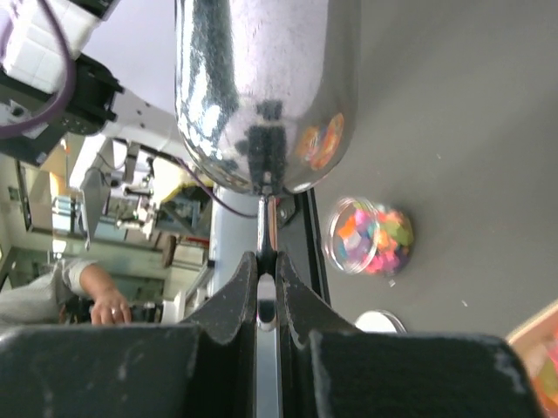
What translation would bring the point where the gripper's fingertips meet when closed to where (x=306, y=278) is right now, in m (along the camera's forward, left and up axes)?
(0.389, -0.047, -0.084)

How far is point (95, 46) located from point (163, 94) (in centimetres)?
18.1

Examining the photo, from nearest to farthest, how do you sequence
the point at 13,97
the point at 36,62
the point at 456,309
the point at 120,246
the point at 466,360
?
the point at 466,360 < the point at 456,309 < the point at 36,62 < the point at 13,97 < the point at 120,246

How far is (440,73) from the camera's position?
14.56 inches

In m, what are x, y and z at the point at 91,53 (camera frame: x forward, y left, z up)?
(0.759, 0.422, 0.356)

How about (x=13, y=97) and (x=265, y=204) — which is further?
(x=13, y=97)

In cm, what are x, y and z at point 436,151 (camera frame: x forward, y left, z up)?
(35.3, -16.4, 6.2)

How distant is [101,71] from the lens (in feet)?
1.577

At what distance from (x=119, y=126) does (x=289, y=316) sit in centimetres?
49.7

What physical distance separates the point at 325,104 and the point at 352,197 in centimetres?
38.2

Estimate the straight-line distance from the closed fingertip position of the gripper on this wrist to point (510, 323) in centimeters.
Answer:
21.5

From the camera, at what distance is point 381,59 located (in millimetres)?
480

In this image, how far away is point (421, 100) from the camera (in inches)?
15.34

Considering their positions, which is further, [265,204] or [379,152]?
[379,152]

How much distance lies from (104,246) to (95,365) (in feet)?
16.542

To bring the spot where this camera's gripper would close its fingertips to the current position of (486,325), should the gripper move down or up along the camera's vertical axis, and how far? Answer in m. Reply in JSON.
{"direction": "down", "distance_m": 0.070}

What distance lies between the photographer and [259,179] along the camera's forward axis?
107mm

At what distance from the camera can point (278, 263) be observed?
12.3cm

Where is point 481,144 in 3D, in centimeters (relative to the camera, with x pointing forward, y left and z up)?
(30.7, -18.4, 6.2)

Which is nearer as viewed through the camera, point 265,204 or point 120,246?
point 265,204

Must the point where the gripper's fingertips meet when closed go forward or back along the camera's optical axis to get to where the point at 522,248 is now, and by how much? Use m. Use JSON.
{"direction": "forward", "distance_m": 0.108}

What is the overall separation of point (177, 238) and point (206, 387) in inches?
172.67

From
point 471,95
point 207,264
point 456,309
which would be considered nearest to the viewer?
point 456,309

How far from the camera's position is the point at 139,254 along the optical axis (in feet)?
15.324

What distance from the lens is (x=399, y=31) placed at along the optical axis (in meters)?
0.453

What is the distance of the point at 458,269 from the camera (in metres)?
0.302

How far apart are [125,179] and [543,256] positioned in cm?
112.1
